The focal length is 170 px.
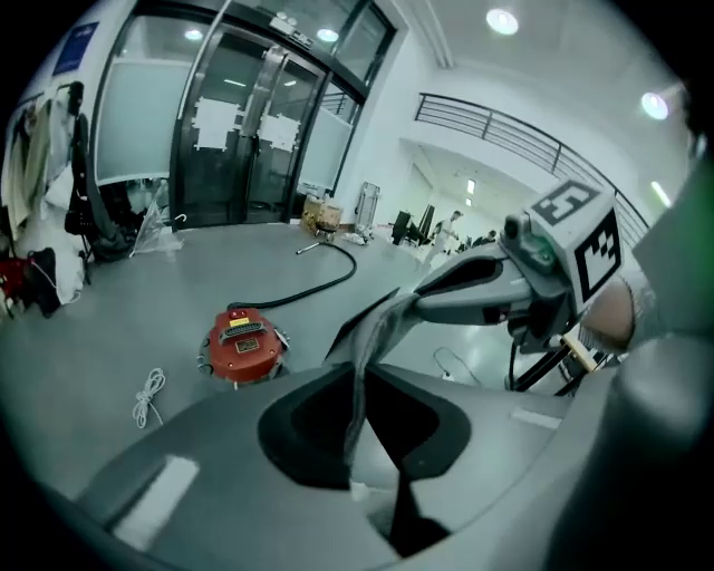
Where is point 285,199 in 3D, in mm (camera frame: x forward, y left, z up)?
(2423, 1146, 1345)

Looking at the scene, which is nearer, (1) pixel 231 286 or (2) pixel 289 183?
(1) pixel 231 286

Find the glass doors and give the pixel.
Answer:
[240, 135]

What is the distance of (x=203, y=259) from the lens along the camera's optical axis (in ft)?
4.014

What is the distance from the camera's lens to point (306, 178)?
2.528 m

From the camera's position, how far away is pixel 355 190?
3.142 metres

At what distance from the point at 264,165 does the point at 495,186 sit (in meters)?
5.447

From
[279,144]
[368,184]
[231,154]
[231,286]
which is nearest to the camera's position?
[231,286]

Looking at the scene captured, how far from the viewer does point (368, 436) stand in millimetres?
648

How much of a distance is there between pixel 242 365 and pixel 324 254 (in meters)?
1.844

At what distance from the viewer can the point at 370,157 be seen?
9.544 ft

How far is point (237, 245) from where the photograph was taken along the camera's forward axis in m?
1.597

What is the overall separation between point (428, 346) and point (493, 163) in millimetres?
3686

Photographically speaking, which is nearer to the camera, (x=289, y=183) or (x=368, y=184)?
(x=289, y=183)

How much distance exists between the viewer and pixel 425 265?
352.0 cm

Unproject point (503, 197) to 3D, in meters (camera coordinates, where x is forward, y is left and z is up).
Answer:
(3.891, -4.547, 2.628)

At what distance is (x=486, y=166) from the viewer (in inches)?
100.39

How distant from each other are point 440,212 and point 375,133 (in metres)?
5.833
